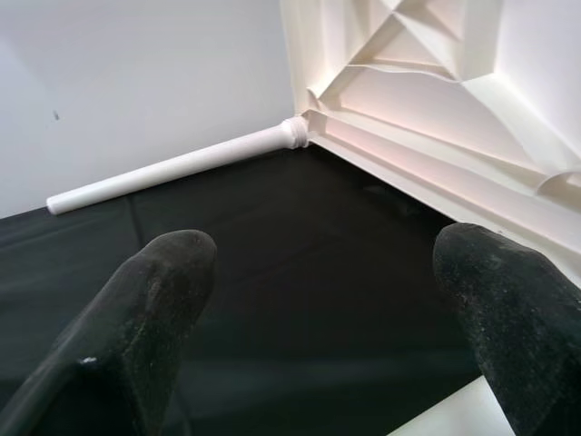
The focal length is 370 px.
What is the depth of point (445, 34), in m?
0.283
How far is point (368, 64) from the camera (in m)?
0.393
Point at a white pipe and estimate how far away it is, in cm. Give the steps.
Position in the image: (289, 135)
Edges: (46, 201), (307, 129)
Apparent size = sqrt((307 - 46)^2 + (201 - 129)^2) = 271 px
Physical size: about 39.0 cm
Distance from the camera = focal length * physical size / apparent size = 370 * 39.0 / 271 = 53.2 cm
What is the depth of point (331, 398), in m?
0.231
